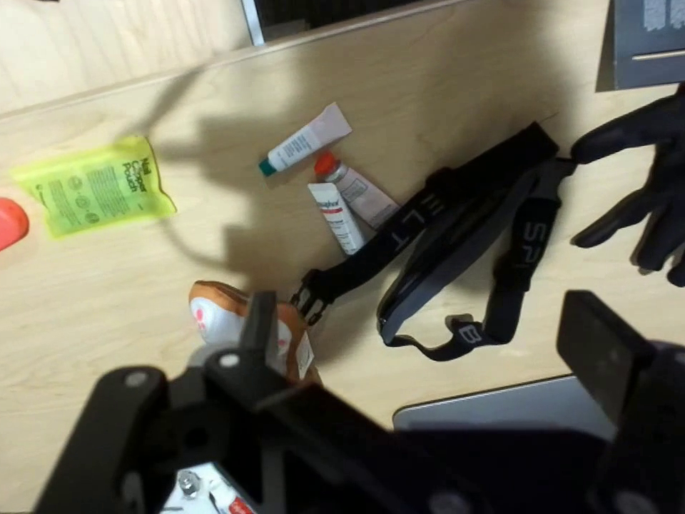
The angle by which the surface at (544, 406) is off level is 0 deg.
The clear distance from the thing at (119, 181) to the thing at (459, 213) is 112mm.
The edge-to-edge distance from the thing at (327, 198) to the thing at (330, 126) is 22mm.
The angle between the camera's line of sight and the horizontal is 58 deg.
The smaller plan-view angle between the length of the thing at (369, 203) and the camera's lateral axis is 47 deg.
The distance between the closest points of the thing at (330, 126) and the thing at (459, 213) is 66mm.
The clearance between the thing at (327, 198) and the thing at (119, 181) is 102mm.
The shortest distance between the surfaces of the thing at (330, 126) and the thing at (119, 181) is 72mm.
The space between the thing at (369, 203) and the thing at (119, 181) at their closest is 109mm.
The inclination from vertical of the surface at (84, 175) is 82 deg.
